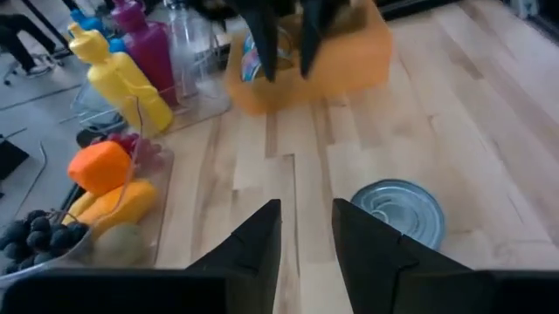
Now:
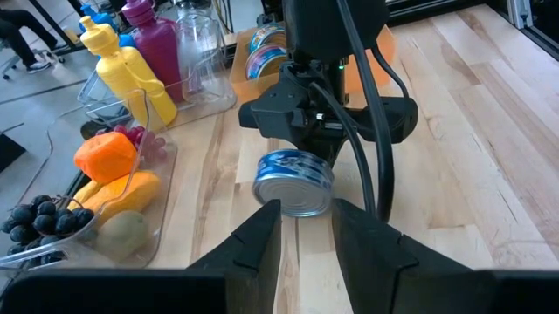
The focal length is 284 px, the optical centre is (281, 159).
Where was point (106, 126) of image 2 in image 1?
[101, 134]
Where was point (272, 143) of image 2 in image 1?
[269, 147]
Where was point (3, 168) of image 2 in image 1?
[7, 174]
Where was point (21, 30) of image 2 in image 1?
[19, 34]
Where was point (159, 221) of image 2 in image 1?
[156, 231]
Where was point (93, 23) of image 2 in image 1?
[81, 29]
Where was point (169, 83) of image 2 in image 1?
[162, 88]
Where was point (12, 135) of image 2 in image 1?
[15, 141]
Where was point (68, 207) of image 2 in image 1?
[63, 221]
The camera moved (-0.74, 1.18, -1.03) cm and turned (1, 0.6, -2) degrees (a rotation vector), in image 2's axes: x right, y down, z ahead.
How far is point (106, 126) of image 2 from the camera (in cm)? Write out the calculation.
Match in image 1: (101, 134)
Lens distortion: small
Corrected for the turn = (101, 134) rotated by (-1, -0.6, 2) degrees = (98, 132)
Disparity in x = 98 − 106 = -8 px, too small to triangulate
Estimated depth ≈ 49.2 cm
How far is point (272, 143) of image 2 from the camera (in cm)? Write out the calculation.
Match in image 1: (269, 147)
Lens distortion: small
Corrected for the turn = (269, 147) rotated by (-1, -0.6, 2) degrees = (266, 151)
Disparity in y = 151 − 143 = 8 px, too small to triangulate
Estimated depth ≈ 42.2 cm
